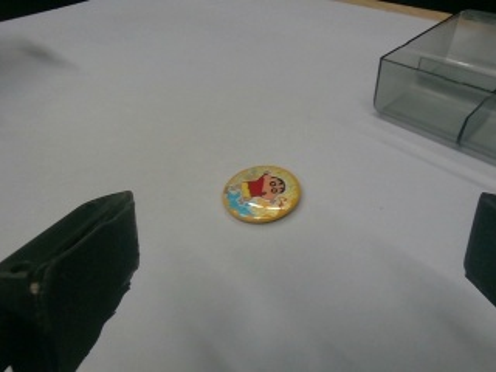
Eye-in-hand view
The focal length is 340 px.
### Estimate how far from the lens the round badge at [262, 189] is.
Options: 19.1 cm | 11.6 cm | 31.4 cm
19.1 cm

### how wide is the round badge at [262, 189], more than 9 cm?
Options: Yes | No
No

